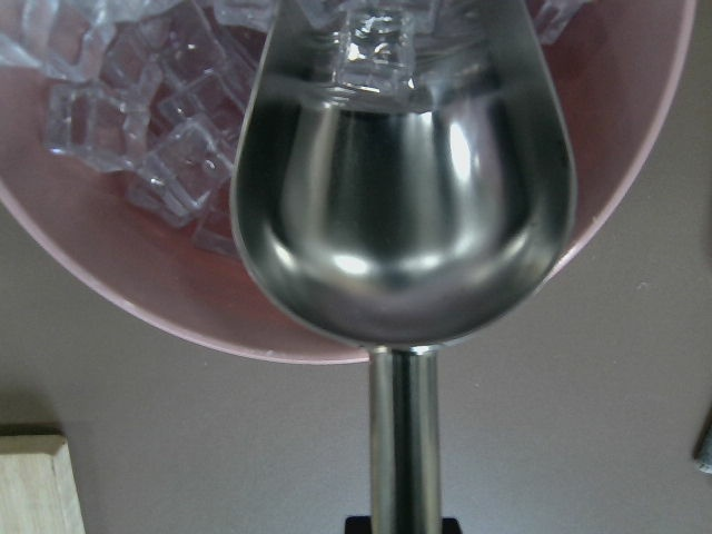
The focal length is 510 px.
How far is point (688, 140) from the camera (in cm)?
25.4
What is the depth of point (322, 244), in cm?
15.3
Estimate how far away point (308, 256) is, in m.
0.15
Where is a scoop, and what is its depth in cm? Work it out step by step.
Position in the image: (394, 225)
Endpoints: (247, 268), (552, 266)
Apparent size = √((552 - 247)² + (268 - 266)²) = 305 px
Actual size ≈ 9.0 cm
Depth = focal length × actual size / apparent size = 510 × 9.0 / 305 = 15.0 cm
